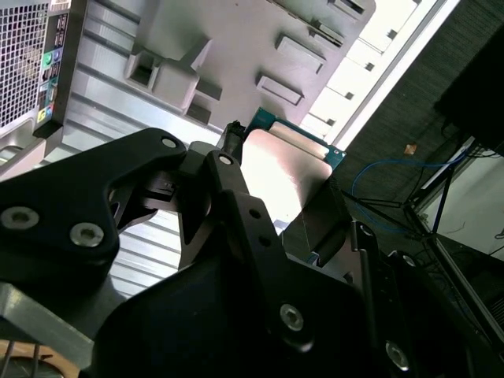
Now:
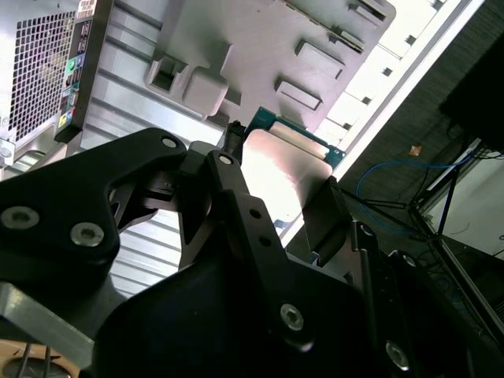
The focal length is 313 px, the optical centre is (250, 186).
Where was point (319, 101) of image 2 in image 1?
[300, 96]
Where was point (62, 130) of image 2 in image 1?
[41, 125]
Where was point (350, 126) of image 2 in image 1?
[333, 122]
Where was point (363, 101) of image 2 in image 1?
[346, 96]
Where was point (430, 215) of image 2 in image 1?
[425, 214]
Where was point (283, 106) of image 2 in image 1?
[264, 101]
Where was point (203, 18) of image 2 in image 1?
[181, 12]
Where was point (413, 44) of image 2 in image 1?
[394, 38]
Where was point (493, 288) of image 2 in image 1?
[489, 287]
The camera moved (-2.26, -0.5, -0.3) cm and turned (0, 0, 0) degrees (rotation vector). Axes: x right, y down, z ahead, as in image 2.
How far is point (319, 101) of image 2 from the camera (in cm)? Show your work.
Match in image 1: (300, 96)
Lens distortion: small
With the camera's turn undone = (300, 96) rotated by (0, 0, 0) degrees = (300, 96)
Shift in x = 300 - 319 = -19 px
Pixels from centre = 300 - 250 = 50 px
Depth = (focal length * move right - pixels from centre * move ahead) / shift = (313 * (-2.26) - 50 * (-0.3)) / (-19) = (-707.38 - (-15)) / (-19) = -692.38 / (-19) = 36.4 cm
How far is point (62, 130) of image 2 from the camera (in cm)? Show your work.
Match in image 1: (41, 125)
Lens distortion: small
With the camera's turn undone = (41, 125) rotated by (0, 0, 0) degrees = (41, 125)
Shift in x = 41 - 62 = -21 px
Pixels from centre = 41 - 250 = -209 px
Depth = (focal length * move right - pixels from centre * move ahead) / shift = (313 * (-2.26) - (-209) * (-0.3)) / (-21) = (-707.38 - 62.7) / (-21) = -770.08 / (-21) = 36.7 cm
